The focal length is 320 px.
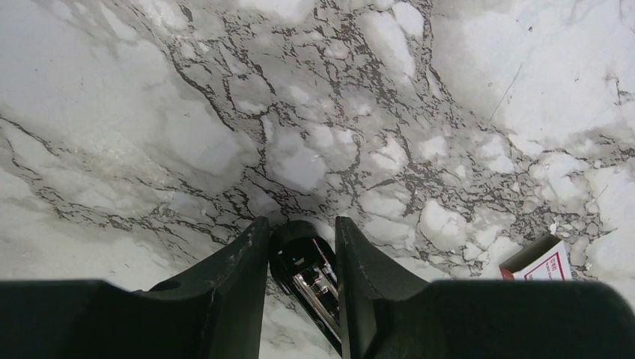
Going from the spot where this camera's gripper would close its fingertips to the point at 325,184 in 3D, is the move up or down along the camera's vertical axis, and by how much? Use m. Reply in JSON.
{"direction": "up", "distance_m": 0.018}

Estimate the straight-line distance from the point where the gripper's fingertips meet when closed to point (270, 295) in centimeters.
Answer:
4.8

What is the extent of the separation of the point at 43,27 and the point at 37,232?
0.078 m

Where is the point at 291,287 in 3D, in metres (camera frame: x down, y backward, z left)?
(0.046, -0.142, 0.013)

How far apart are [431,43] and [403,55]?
1.5 centimetres

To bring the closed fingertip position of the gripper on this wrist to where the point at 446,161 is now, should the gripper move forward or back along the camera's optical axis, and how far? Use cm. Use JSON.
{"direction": "forward", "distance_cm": 2.0}

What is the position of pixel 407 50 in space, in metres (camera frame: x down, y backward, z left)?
(-0.060, -0.145, -0.039)

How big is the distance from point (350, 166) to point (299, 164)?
2.5 cm

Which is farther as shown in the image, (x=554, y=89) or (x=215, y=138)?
(x=554, y=89)

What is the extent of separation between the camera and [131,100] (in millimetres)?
123

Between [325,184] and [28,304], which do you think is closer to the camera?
[28,304]

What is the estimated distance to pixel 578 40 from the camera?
16.6 centimetres

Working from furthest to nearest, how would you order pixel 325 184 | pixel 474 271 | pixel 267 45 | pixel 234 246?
1. pixel 474 271
2. pixel 325 184
3. pixel 267 45
4. pixel 234 246

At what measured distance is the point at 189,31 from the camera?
12.1 cm

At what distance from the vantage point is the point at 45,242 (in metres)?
0.132

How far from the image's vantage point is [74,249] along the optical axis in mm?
135

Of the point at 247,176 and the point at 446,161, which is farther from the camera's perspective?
the point at 446,161

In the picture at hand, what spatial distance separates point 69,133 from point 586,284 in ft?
0.506

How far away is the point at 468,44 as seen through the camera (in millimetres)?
151

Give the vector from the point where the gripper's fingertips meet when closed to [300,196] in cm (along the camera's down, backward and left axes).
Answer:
(-1.3, -0.5, 0.2)

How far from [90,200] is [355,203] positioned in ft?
0.380

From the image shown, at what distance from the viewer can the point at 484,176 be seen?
0.178 meters

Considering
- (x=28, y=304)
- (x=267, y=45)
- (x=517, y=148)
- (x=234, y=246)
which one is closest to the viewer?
(x=28, y=304)

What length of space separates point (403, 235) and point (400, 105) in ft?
0.229

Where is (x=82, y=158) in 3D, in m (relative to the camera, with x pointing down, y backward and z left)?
(-0.010, -0.125, 0.093)

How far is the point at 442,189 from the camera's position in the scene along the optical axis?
0.174m

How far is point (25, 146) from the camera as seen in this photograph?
119mm
